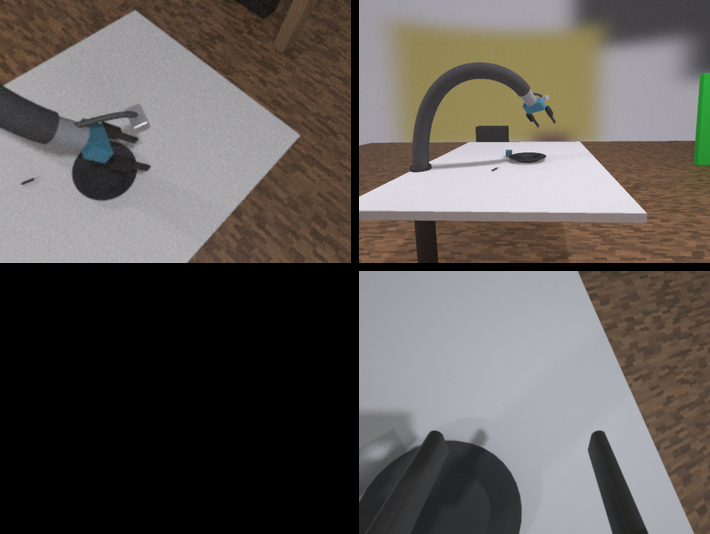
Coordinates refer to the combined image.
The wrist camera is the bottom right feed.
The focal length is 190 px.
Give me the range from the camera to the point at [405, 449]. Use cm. 26.5 centimetres.
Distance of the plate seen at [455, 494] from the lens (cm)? 26.7 centimetres.
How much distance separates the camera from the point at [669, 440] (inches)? 45.8 inches.
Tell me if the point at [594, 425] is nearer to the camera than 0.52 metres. Yes.
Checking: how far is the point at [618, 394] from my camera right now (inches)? 14.3 inches.
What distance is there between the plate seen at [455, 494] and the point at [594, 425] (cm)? 24.4 centimetres.
